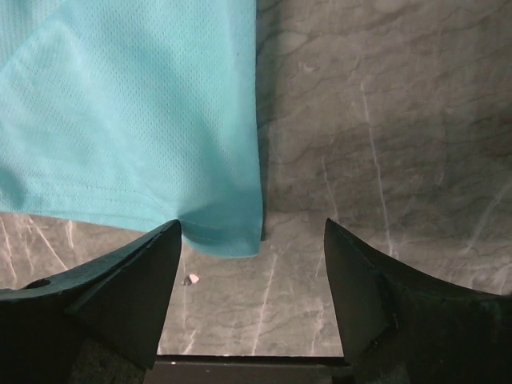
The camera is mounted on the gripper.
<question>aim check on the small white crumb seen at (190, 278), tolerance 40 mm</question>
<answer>No</answer>
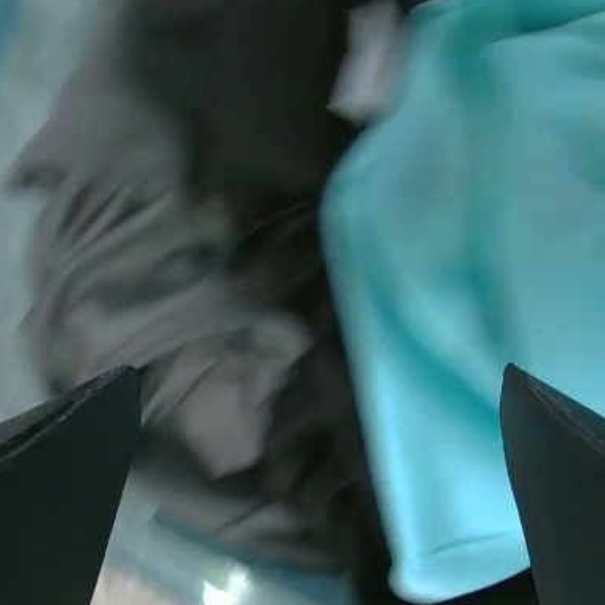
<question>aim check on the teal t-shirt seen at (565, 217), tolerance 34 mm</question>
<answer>No</answer>
